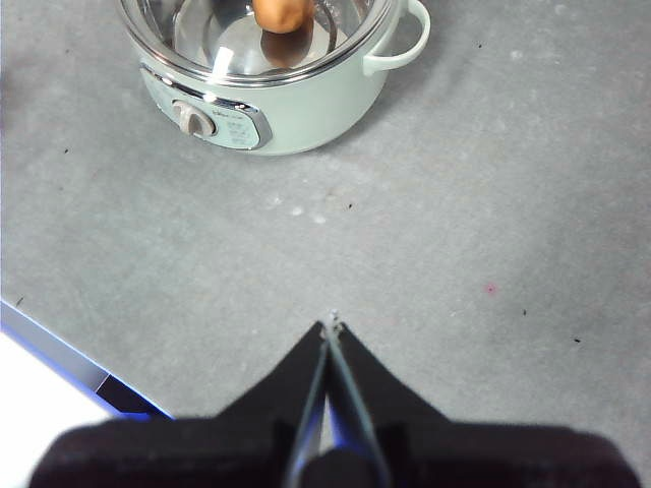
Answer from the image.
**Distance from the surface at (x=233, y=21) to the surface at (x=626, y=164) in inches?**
Roughly 17.0 inches

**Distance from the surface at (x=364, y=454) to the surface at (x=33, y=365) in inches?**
Roughly 17.8 inches

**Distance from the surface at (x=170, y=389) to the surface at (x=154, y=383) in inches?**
Roughly 0.6 inches

